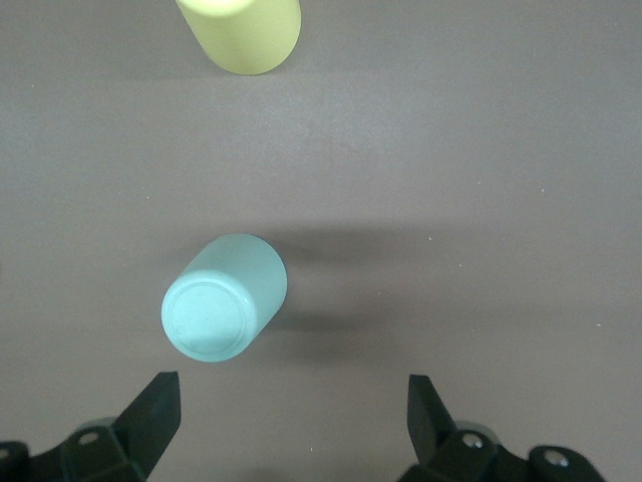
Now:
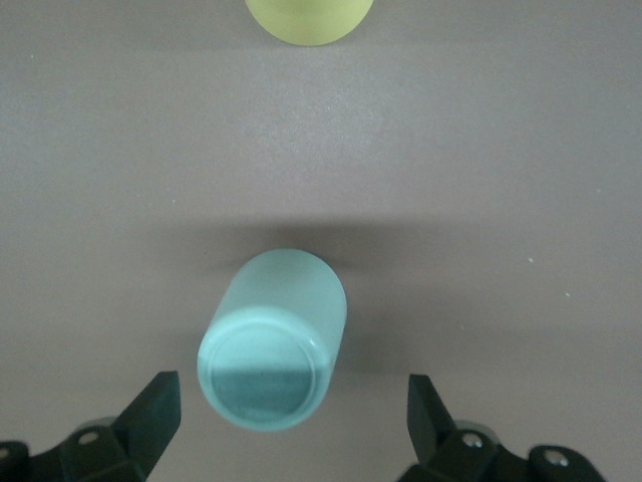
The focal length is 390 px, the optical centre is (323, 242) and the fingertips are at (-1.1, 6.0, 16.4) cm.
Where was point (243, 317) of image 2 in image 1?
[191, 278]
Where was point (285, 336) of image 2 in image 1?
[223, 291]
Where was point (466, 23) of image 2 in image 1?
[370, 55]
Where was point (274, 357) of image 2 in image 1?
[216, 307]
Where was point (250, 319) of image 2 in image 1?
[197, 279]
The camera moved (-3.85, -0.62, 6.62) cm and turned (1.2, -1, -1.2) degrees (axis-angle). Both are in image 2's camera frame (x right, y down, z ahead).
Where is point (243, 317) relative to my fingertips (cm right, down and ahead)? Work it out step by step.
In image 1: (191, 278)
Lens distortion: small
With the camera's turn undone = (191, 278) rotated by (-1.2, 1, 1.2) degrees = (197, 283)
Parallax in x = 197 - 243 = -46 px
Pixels from centre = 197 - 323 = -126 px
Depth = (focal length * move right - pixels from centre * move ahead) / parallax = (390 * (-3.85) - (-126) * 6.62) / (-46) = (-1501.5 - (-834.12)) / (-46) = -667.38 / (-46) = 14.5 cm
Right of the camera = (x - centre x) * depth / focal length = (243 - 323) * 14.5 / 390 = -3.0 cm
Down from the camera = (y - centre y) * depth / focal length = (317 - 242) * 14.5 / 390 = 2.8 cm
From the fingertips = (right, down, depth) - fingertips = (-3.0, 2.8, 14.5) - (-1.1, 6.0, 16.4) = (-1.9, -3.2, -1.9) cm
Between the fingers? no
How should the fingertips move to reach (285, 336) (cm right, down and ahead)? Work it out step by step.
In image 1: (223, 291)
Lens distortion: small
With the camera's turn undone = (223, 291) rotated by (-1.2, 1, 1.2) degrees = (229, 297)
Parallax in x = 229 - 285 = -56 px
Pixels from centre = 229 - 323 = -94 px
Depth = (focal length * move right - pixels from centre * move ahead) / parallax = (390 * (-3.85) - (-94) * 6.62) / (-56) = (-1501.5 - (-622.28)) / (-56) = -879.22 / (-56) = 15.7 cm
Right of the camera = (x - centre x) * depth / focal length = (285 - 323) * 15.7 / 390 = -1.5 cm
Down from the camera = (y - centre y) * depth / focal length = (336 - 242) * 15.7 / 390 = 3.8 cm
From the fingertips = (right, down, depth) - fingertips = (-1.5, 3.8, 15.7) - (-1.1, 6.0, 16.4) = (-0.4, -2.2, -0.7) cm
Between the fingers? no
